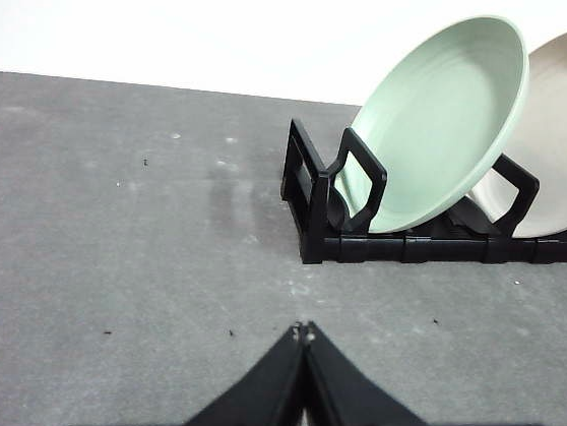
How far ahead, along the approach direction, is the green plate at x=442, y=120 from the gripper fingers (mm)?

297

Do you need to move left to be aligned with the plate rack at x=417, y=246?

no

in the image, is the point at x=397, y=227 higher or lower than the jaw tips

higher

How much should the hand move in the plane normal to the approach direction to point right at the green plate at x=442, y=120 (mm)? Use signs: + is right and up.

120, 32

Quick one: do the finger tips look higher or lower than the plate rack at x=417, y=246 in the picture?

lower

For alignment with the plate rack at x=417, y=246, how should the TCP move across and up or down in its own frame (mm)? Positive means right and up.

96, -66

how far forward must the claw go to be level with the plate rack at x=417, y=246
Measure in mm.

248

